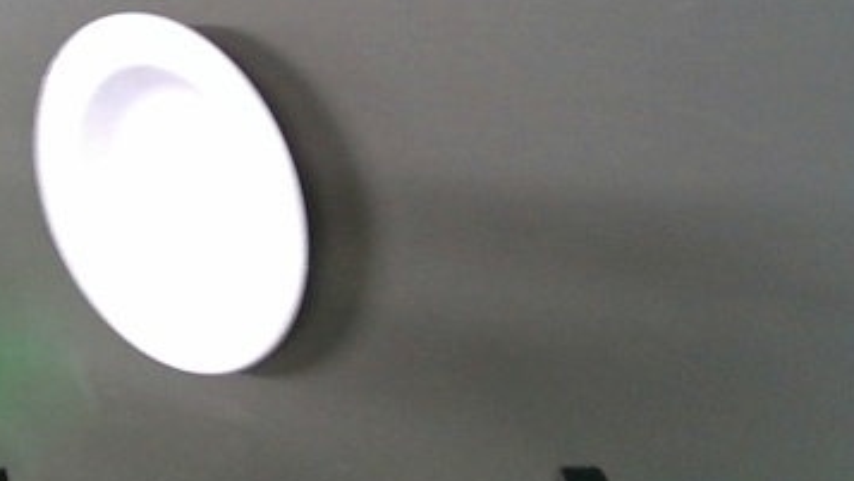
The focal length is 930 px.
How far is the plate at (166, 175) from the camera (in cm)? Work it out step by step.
True span ≈ 21.9 cm
Opposite edges: (87, 27), (255, 363)
Span in pixels = √((255 - 87)² + (363 - 27)²) = 376 px
Distance from the camera = focal length × true span / span in pixels = 930 × 21.9 / 376 = 54.2 cm
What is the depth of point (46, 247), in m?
0.690
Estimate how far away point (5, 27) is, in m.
0.649
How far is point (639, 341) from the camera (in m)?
0.425
